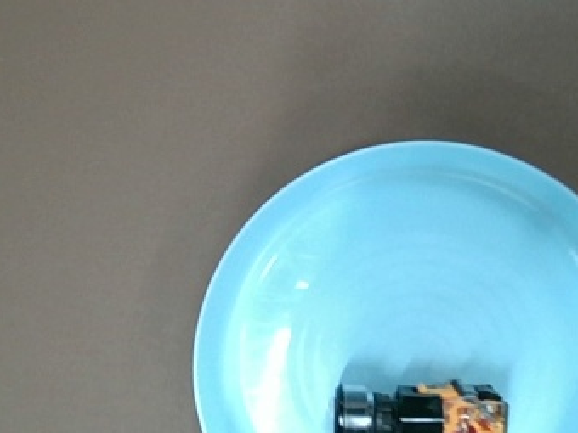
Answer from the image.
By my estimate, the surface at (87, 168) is 293 millimeters from the camera.
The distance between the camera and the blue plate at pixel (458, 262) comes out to 270 millimeters.
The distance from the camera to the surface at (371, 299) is 274 millimeters.
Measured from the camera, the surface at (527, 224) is 264 millimeters away.
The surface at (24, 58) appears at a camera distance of 296 millimeters.
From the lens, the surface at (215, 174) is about 287 millimeters away.
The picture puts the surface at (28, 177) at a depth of 296 millimeters.
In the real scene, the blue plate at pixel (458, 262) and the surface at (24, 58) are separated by 206 millimeters, point to point.
